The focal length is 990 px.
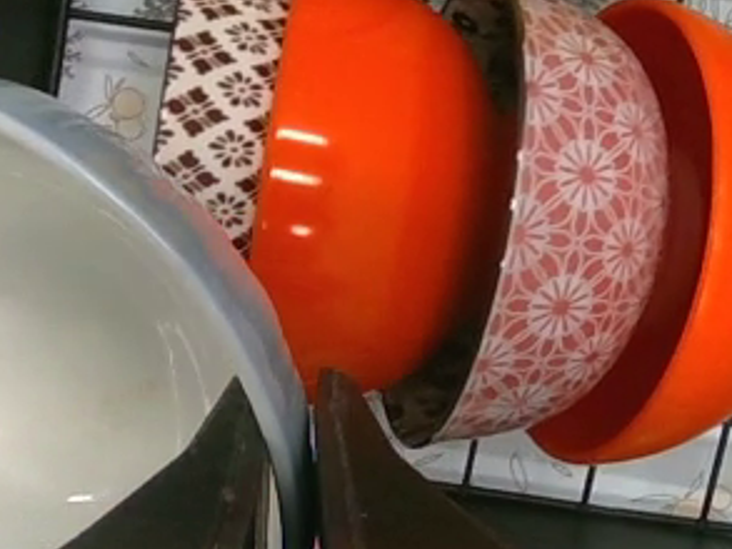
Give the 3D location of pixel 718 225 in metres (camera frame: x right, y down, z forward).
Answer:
(0.066, -0.009, 0.189)

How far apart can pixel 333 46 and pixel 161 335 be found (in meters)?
0.07

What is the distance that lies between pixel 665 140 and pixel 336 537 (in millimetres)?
146

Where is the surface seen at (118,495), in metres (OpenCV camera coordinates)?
(-0.044, 0.039, 0.171)

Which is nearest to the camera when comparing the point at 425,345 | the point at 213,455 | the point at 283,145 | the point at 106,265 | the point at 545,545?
the point at 213,455

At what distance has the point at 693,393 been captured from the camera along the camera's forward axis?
0.20m

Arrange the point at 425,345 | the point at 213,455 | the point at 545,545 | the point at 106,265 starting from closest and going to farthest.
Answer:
the point at 213,455, the point at 106,265, the point at 425,345, the point at 545,545

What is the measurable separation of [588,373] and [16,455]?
11.5 centimetres

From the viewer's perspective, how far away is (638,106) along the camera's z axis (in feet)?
0.66

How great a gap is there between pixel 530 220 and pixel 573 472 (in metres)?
0.15

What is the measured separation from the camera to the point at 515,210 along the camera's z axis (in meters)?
0.18

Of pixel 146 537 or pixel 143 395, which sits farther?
pixel 143 395

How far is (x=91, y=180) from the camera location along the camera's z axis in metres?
0.11

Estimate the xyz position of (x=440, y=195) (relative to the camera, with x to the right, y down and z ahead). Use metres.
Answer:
(0.015, -0.016, 0.203)

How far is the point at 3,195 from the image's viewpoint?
0.15 meters

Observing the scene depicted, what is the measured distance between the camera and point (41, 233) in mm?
156

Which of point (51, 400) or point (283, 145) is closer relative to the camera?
point (51, 400)

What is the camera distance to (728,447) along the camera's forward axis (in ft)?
1.03

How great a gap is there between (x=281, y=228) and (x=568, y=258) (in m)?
0.06

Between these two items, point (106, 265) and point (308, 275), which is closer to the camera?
point (106, 265)

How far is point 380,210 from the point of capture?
19.8 cm

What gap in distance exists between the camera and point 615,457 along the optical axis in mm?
221

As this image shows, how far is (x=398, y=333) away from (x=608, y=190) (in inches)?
2.07
